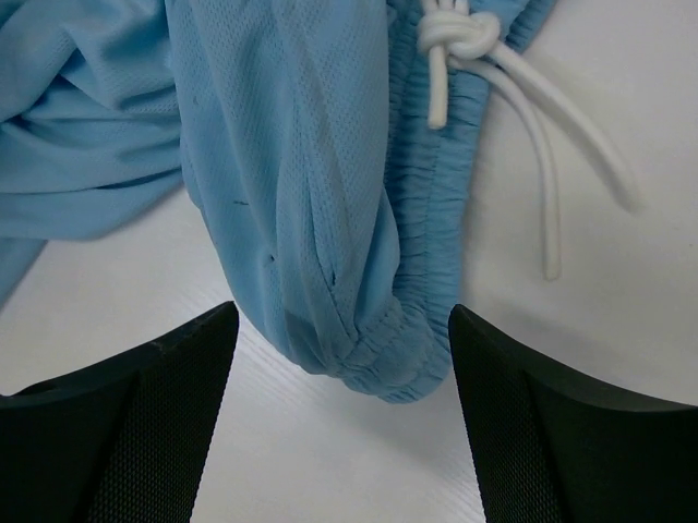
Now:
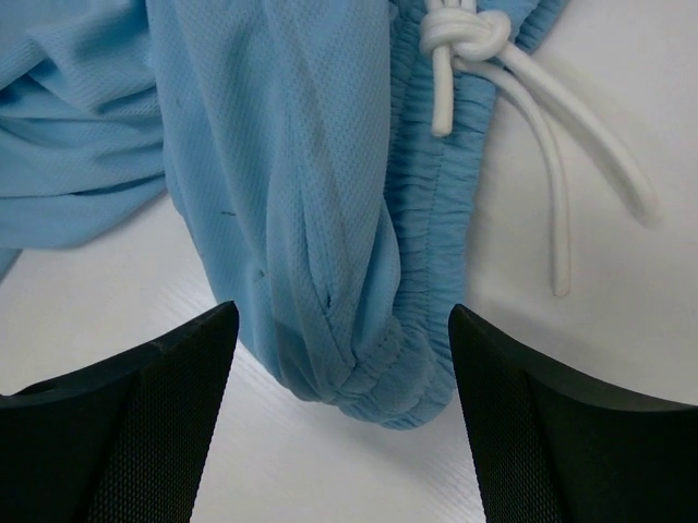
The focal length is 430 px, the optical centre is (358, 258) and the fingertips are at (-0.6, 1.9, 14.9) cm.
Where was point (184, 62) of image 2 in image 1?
[201, 62]
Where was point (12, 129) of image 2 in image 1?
[40, 130]
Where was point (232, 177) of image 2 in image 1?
[245, 168]
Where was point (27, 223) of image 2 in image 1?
[54, 217]
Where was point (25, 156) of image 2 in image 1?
[52, 155]
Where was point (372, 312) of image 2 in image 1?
[373, 290]
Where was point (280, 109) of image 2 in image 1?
[289, 105]
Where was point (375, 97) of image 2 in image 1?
[375, 93]
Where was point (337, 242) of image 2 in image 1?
[341, 224]
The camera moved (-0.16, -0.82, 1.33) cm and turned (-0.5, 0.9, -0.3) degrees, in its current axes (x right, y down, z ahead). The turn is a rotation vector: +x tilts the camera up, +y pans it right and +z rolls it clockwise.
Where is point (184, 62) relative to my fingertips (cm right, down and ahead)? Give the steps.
Same point in image 1: (201, 62)
Lens distortion: small, but the parallax is too slight for a reliable depth
Estimated depth ≈ 14.8 cm
Right of the camera = (x − centre x) × depth / focal length = (184 − 358) × 14.8 / 430 = -6.0 cm
Down from the camera = (y − centre y) × depth / focal length = (62 − 258) × 14.8 / 430 = -6.7 cm
From the fingertips = (right, down, depth) − fingertips = (-6.0, -6.7, 14.8) − (-0.6, 1.9, 14.9) = (-5.4, -8.6, -0.1) cm
Between the fingers? no
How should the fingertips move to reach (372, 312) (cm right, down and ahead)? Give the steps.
Same point in image 1: (373, 290)
Lens distortion: small
Corrected for the turn = (373, 290) rotated by (0.5, -0.9, 0.3) degrees = (366, 286)
Parallax in y = 286 − 312 = -26 px
Pixels from centre = 286 − 258 = 28 px
Depth = (focal length × move down − pixels from centre × move ahead) / parallax = (430 × (-0.82) − 28 × 1.33) / (-26) = (-352.6 − 37.24) / (-26) = -389.84 / (-26) = 15.0 cm
Right of the camera = (x − centre x) × depth / focal length = (372 − 358) × 15.0 / 430 = 0.5 cm
Down from the camera = (y − centre y) × depth / focal length = (312 − 258) × 15.0 / 430 = 1.9 cm
From the fingertips = (right, down, depth) − fingertips = (0.5, 1.9, 15.0) − (-0.6, 1.9, 14.9) = (1.1, 0.0, 0.1) cm
Between the fingers? yes
